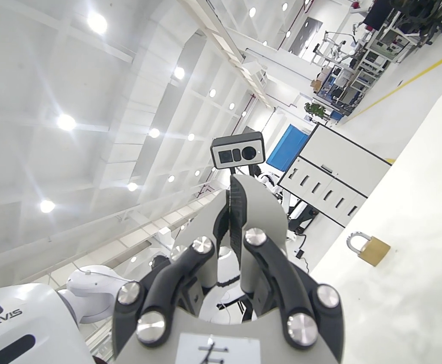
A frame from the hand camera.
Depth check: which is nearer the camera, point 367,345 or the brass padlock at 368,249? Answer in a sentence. The nearer one is point 367,345.
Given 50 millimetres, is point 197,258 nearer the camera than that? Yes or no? no
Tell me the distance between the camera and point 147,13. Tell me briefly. Roughly 3244 millimetres.
